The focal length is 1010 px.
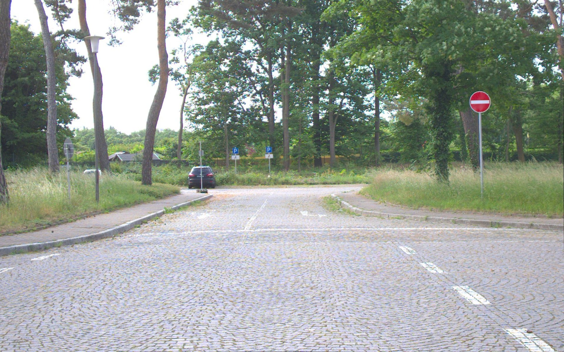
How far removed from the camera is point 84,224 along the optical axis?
25.4 m

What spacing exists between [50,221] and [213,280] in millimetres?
12405

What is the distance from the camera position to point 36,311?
34.1ft

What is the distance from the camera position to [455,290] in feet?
38.3

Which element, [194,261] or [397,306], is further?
[194,261]

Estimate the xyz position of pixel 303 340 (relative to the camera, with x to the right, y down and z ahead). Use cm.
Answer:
(20, 141, 847)

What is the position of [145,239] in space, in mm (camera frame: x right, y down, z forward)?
(-2912, 1437, 21723)

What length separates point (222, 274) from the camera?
13632 mm

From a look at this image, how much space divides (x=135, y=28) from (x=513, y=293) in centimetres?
4445

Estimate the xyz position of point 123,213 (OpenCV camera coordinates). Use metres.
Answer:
(-4.69, 1.24, 30.10)

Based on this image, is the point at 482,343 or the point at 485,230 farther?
the point at 485,230

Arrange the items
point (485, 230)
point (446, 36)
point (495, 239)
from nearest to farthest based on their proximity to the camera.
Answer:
point (495, 239), point (485, 230), point (446, 36)

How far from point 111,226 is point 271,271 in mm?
11435

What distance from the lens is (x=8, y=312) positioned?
10.6 m

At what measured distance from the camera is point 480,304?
10513 mm

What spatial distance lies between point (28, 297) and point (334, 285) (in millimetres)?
3632

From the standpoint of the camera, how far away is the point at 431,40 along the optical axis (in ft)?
114

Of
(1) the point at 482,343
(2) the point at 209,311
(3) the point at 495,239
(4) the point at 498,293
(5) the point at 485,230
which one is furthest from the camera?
(5) the point at 485,230

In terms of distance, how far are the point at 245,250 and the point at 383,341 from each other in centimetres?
900

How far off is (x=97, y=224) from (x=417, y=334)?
17.7 metres

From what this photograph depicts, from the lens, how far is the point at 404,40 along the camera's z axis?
1327 inches

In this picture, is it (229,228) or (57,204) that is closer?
(229,228)

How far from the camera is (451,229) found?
75.6 ft
